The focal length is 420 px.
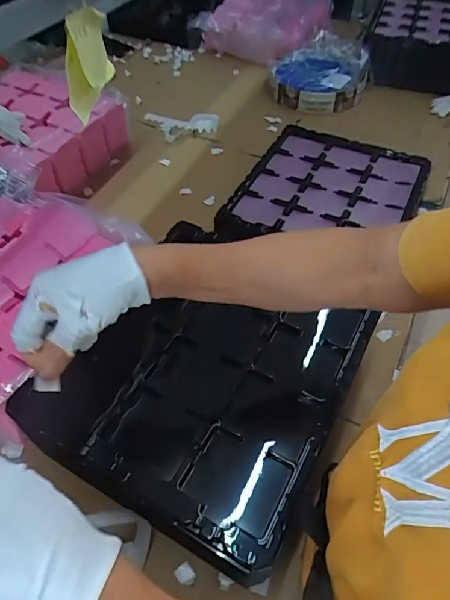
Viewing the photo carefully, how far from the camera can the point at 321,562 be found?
1.157ft

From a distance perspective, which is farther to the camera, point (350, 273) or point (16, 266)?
point (16, 266)

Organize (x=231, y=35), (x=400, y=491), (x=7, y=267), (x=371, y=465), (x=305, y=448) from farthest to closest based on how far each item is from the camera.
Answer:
(x=231, y=35)
(x=7, y=267)
(x=305, y=448)
(x=371, y=465)
(x=400, y=491)

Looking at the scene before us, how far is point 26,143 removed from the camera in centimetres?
71.0

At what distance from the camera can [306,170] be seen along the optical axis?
80.6cm

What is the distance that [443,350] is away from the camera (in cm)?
26.3

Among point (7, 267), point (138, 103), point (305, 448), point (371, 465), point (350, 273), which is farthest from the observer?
point (138, 103)

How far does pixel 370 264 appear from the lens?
364mm

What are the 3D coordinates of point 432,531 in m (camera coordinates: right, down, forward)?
(0.113, 0.126, 0.229)

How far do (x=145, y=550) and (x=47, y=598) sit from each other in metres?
0.297

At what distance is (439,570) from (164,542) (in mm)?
368

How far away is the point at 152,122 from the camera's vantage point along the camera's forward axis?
0.885m

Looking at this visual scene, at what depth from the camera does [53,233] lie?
607 millimetres

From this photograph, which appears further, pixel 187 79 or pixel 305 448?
pixel 187 79

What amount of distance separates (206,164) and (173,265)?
0.600 meters

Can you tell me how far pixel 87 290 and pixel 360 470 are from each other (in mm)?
243

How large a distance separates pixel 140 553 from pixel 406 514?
35.2cm

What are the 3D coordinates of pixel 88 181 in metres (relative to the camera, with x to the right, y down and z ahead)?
(-0.262, -0.227, 0.817)

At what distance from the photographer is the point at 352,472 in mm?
328

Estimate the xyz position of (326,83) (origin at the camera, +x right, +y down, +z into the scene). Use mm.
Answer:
(196, -416, 822)

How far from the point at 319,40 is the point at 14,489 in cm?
72.3

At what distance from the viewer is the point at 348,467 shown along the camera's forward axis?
336 mm

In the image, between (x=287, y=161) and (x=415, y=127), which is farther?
(x=415, y=127)
